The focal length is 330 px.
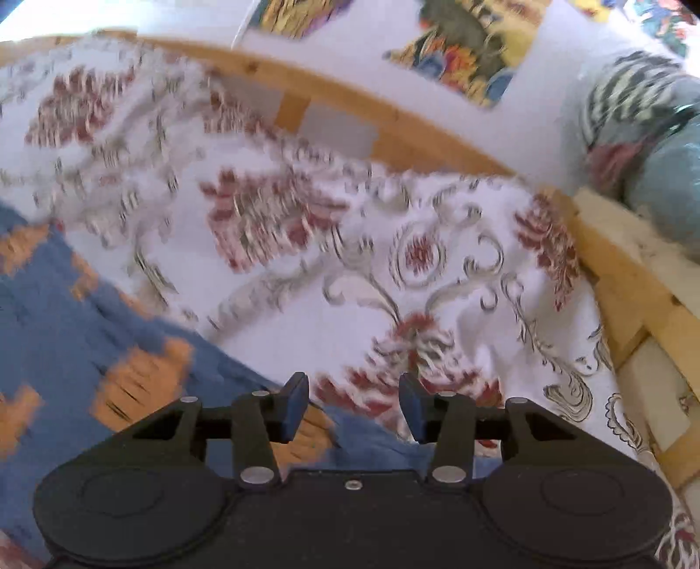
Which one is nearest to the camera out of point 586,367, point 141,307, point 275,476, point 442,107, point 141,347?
point 275,476

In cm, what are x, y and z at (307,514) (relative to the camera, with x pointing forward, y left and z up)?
(4.6, 0.8, -3.6)

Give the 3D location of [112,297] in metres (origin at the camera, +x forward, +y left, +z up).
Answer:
(0.185, 0.171, 0.003)

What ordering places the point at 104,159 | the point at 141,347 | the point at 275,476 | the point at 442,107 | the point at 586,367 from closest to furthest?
the point at 275,476, the point at 141,347, the point at 586,367, the point at 104,159, the point at 442,107

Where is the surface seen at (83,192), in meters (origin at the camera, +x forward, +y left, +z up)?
(0.243, 0.288, 0.116)

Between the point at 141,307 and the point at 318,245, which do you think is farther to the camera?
the point at 318,245

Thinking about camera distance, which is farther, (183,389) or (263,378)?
(263,378)

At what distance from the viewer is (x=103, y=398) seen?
0.439ft

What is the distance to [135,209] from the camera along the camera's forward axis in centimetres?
25.8

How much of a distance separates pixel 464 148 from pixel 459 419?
559 mm

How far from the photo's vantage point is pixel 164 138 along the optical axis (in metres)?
0.371

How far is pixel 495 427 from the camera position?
79 mm

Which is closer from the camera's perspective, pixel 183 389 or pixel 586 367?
pixel 183 389

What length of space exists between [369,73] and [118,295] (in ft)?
1.903

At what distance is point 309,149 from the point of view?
19.37 inches

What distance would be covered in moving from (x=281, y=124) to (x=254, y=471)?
0.609m

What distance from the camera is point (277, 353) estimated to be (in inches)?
8.66

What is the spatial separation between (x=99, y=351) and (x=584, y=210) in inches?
28.33

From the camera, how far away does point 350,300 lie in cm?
28.5

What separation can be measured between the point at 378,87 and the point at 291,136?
0.198m

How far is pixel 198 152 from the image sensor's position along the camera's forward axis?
1.237ft

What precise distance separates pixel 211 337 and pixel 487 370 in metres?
0.207

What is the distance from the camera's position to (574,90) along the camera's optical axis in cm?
45.6
